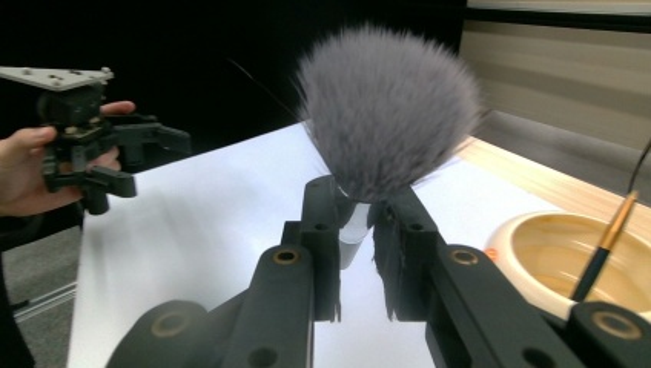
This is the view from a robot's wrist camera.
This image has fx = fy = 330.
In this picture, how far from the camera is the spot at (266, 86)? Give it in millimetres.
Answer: Roughly 957 mm
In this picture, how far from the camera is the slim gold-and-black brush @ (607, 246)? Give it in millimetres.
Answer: Roughly 206 mm
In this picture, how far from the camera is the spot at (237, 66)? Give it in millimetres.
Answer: Roughly 888 mm
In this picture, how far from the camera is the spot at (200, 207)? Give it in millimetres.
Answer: Roughly 450 mm
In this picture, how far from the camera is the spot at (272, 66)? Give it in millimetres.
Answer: Roughly 948 mm
